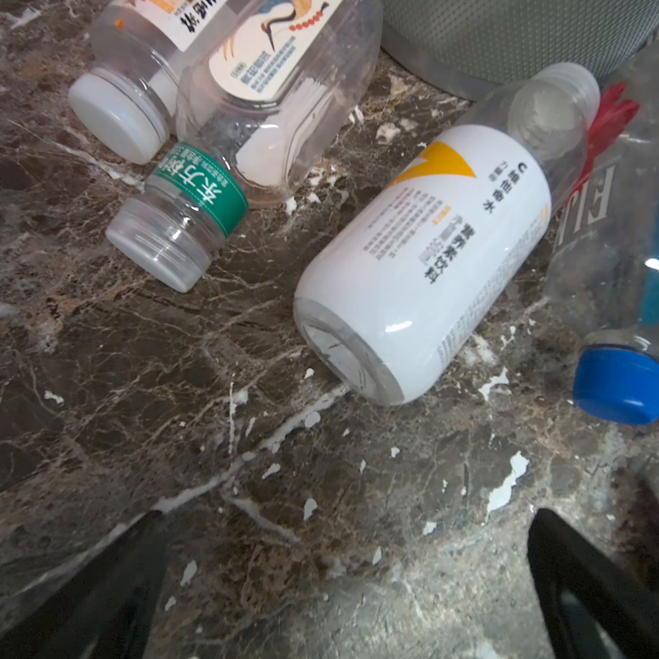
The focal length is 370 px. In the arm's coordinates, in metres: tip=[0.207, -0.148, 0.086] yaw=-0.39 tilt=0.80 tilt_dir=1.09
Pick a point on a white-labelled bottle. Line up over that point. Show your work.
White-labelled bottle: pixel (397, 291)
Going straight down, the gripper lands at: (326, 498)
Gap right in the picture ≈ 0.020 m
Gap up in the picture ≈ 0.064 m
Picture right, in the arm's axes = (cos(yaw), sin(yaw)) = (cos(-0.39), sin(-0.39)) = (0.925, -0.380)
Picture up, in the arm's axes = (-sin(yaw), cos(yaw)) = (0.380, 0.925)
Move = gap right * picture right + gap up * picture up = 0.020 * (0.925, -0.380) + 0.064 * (0.380, 0.925) = (0.043, 0.052) m
New position = tip + move = (0.207, -0.148) + (0.043, 0.052) = (0.250, -0.096) m
Length of the move = sqrt(0.043^2 + 0.052^2) = 0.067 m
Already lined up (within 0.02 m)? 0.067 >= 0.02, so no
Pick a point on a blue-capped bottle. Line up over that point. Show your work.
Blue-capped bottle: pixel (654, 221)
Going straight down, the gripper lands at: (326, 498)
Gap right in the picture ≈ 0.133 m
Gap up in the picture ≈ 0.101 m
Picture right, in the arm's axes = (cos(yaw), sin(yaw)) = (cos(-0.39), sin(-0.39)) = (0.925, -0.380)
Picture up, in the arm's axes = (-sin(yaw), cos(yaw)) = (0.380, 0.925)
Move = gap right * picture right + gap up * picture up = 0.133 * (0.925, -0.380) + 0.101 * (0.380, 0.925) = (0.161, 0.043) m
New position = tip + move = (0.207, -0.148) + (0.161, 0.043) = (0.368, -0.105) m
Length of the move = sqrt(0.161^2 + 0.043^2) = 0.167 m
Already lined up (within 0.02 m)? 0.167 >= 0.02, so no
